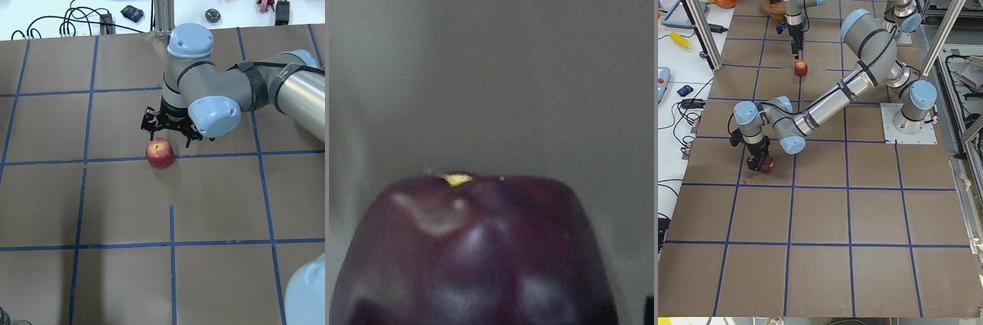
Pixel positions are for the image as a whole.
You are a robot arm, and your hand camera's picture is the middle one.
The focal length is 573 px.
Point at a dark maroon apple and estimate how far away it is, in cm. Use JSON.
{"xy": [474, 289], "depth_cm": 14.4}
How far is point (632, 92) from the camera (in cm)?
17.6
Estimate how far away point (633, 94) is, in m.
0.176
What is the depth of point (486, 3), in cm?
17.4
